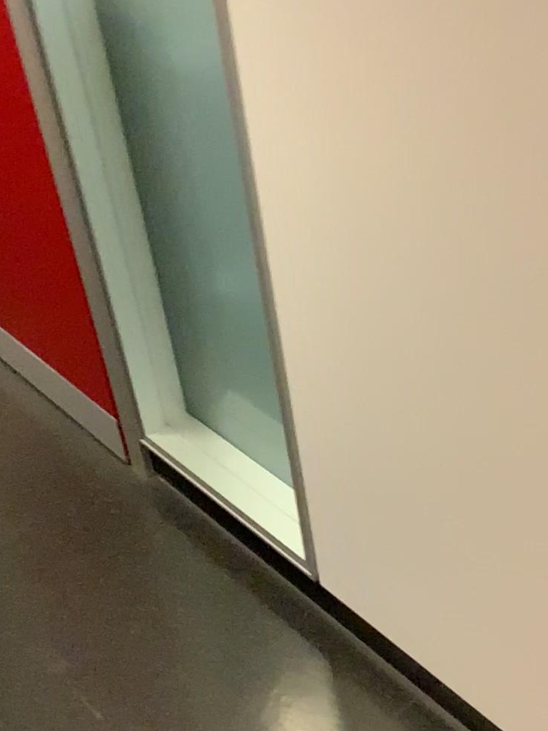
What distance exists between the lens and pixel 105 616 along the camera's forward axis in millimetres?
1779

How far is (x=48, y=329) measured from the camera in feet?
7.08

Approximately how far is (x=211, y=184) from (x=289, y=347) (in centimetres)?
31

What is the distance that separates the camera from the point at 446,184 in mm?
1034

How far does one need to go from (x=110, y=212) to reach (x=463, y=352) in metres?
0.79

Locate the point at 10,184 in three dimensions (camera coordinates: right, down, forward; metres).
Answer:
(-0.43, -0.30, 1.95)

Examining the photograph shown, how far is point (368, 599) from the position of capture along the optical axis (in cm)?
156

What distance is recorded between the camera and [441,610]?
1.41 m

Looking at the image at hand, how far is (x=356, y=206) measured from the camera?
1.15m

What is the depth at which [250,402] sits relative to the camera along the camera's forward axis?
182cm

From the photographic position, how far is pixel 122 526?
1.95 m

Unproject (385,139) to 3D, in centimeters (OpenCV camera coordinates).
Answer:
(10, -20, 108)

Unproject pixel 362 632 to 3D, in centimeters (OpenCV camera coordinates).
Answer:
(12, 37, 163)

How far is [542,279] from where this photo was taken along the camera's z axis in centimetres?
99
